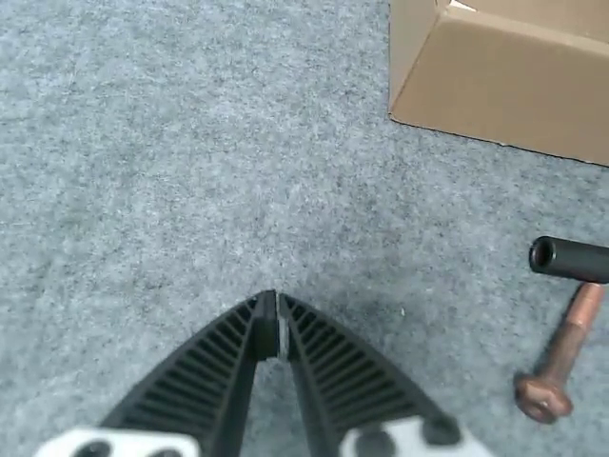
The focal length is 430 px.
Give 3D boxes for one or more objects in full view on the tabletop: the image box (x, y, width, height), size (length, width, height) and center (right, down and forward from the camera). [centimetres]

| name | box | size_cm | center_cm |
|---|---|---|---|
| copper bolt | [516, 283, 88, 141] | [7.5, 1.8, 1.5] | [11.5, 5.1, 18.7] |

